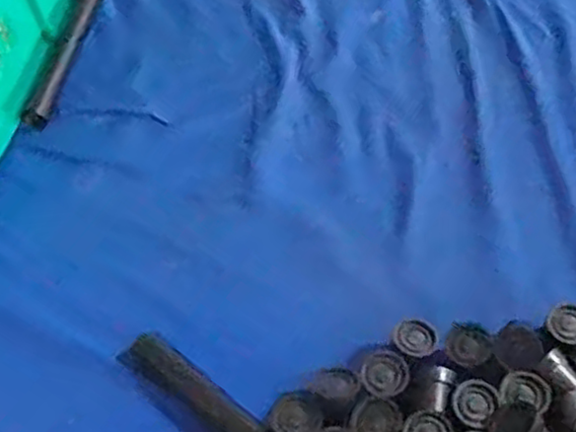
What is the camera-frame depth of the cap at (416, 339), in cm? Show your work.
Opposite edges: (391, 339), (437, 339)
Physical size parallel to the image plane ≈ 3.6 cm
Size in the image = 437 - 391 = 46 px
Focal length ≈ 690 px
Depth = focal length × physical size / size in the image = 690 × 3.6 / 46 = 54.0 cm
